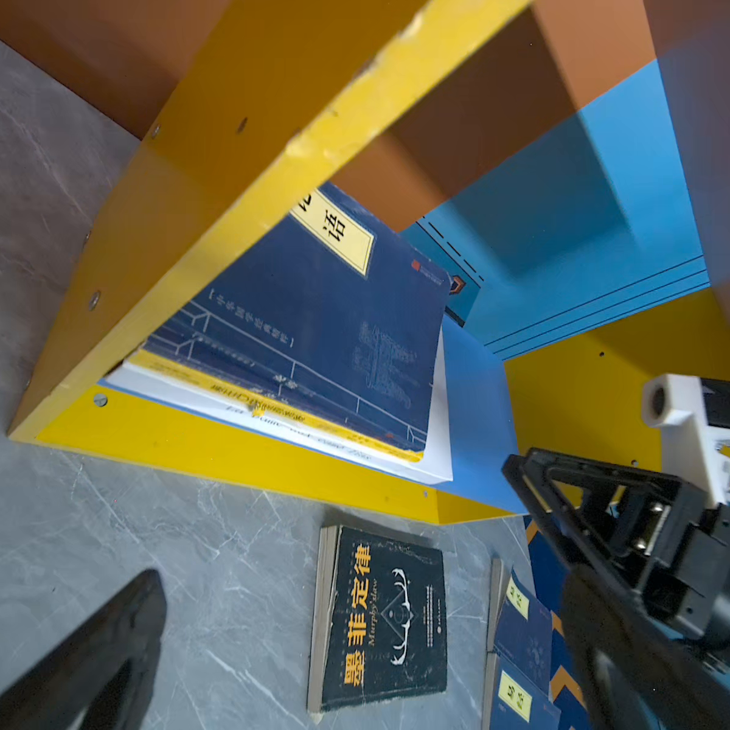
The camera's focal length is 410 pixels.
The large white paperback and the black book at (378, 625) differ in distance from the gripper's fingertips, and the farther object is the black book.
direction to move the yellow title label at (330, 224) to reach the large white paperback, left or right: left
Looking at the image, the black book is positioned relative to the yellow title label in this vertical direction: down.
the black book is the destination; in depth from the camera, the yellow title label goes farther
